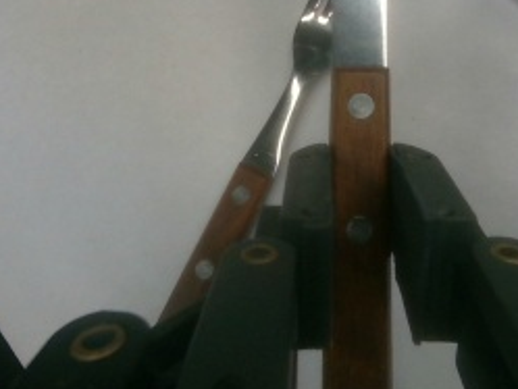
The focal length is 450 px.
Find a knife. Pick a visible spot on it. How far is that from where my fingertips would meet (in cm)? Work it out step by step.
Where the fingertips would meet: pixel (355, 176), depth ≈ 11.2 cm
Knife: pixel (358, 350), depth ≈ 8.3 cm
Forward = object depth − fingertip depth = 8.3 − 11.2 = -2.9 cm
Right of the fingertips ≈ -0.2 cm
Down from the fingertips ≈ 3.0 cm
Distance = √(forward² + right² + down²) = √((-2.9)² + (-0.2)² + 3.0²) = 4.2 cm
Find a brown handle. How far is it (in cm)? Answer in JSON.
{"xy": [242, 198], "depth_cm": 15.3}
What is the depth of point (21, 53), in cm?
18.1
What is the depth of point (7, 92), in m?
0.177
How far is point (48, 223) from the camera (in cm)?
16.3
